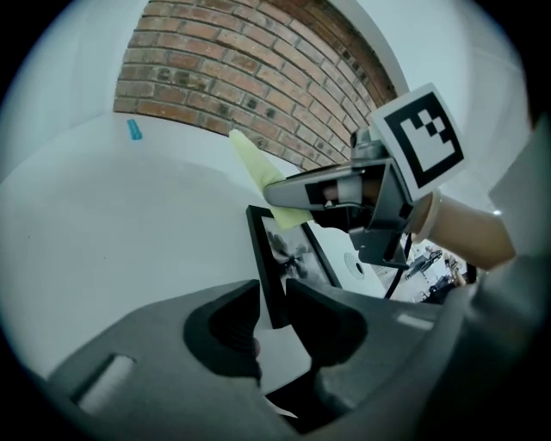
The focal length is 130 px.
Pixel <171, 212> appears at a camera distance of 4.9 inches.
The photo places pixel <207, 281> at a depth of 3.9 inches.
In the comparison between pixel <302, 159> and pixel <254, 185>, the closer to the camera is pixel <254, 185>.
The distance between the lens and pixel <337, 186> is 3.9 inches.
